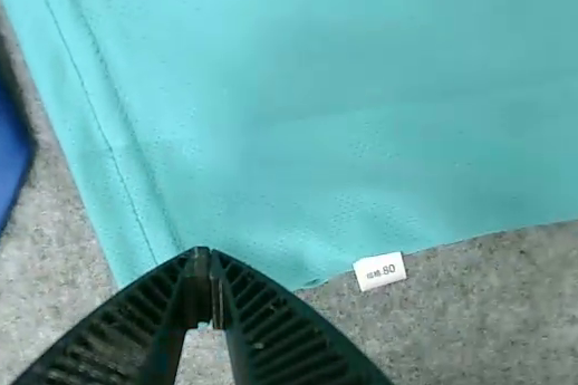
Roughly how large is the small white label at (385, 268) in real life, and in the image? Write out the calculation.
Actual size ≈ 1.5 cm
Edges: (355, 277), (403, 263)
Size in the image = √((403 − 355)² + (277 − 263)²) = 50 px
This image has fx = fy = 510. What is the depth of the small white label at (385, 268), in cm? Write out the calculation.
Distance from the camera = focal length × actual size ÷ size in the image = 510 × 1.5 ÷ 50 = 15.3 cm
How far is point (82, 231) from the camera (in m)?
0.154
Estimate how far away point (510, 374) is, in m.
0.171
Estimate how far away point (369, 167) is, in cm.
14.4
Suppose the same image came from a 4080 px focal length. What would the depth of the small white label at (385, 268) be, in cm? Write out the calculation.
Distance from the camera = focal length × actual size ÷ size in the image = 4080 × 1.5 ÷ 50 = 122.4 cm
